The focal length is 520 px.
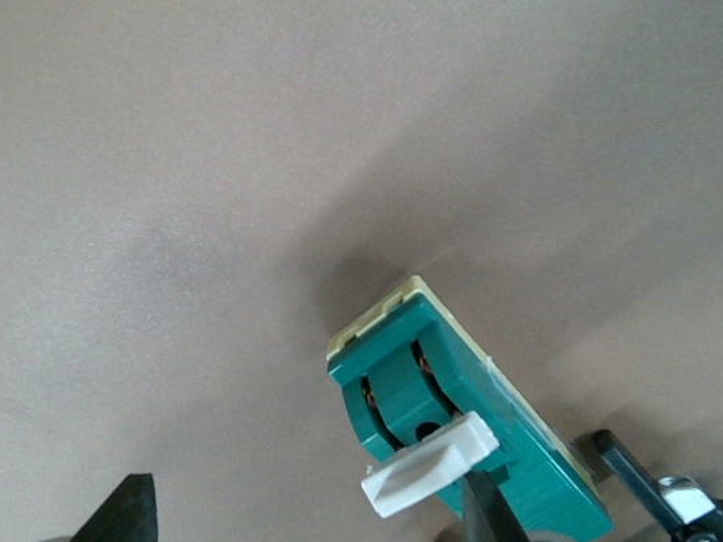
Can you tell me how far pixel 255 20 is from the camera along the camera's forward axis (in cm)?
16.8

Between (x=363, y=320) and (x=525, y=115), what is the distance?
3.52 inches

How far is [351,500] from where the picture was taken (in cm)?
22.7

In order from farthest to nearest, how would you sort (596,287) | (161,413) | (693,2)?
(161,413) > (596,287) > (693,2)

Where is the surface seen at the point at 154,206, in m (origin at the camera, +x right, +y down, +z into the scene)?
(-0.075, -0.023, 0.188)

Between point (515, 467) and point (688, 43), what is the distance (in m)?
0.15

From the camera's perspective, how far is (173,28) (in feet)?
0.56

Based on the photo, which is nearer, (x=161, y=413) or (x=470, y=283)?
(x=470, y=283)

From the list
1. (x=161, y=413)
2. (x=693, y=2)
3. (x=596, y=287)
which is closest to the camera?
(x=693, y=2)

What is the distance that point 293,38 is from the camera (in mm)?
169

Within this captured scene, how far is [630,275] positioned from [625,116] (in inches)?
2.19

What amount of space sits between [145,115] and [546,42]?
134mm

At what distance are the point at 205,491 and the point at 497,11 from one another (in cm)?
22.1

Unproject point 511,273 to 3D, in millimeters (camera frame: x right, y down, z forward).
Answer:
(54, 1, 191)

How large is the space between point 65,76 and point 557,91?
16.4 centimetres

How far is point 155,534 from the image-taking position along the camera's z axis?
14.5 cm

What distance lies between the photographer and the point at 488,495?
0.425 ft

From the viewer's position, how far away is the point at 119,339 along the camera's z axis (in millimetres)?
205

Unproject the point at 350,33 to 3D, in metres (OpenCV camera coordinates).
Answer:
(-0.004, -0.076, 0.168)

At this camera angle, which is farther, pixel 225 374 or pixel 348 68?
pixel 225 374

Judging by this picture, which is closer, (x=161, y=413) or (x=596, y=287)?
(x=596, y=287)

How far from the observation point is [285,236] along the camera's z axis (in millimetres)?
190

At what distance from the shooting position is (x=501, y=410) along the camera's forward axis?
0.17 meters
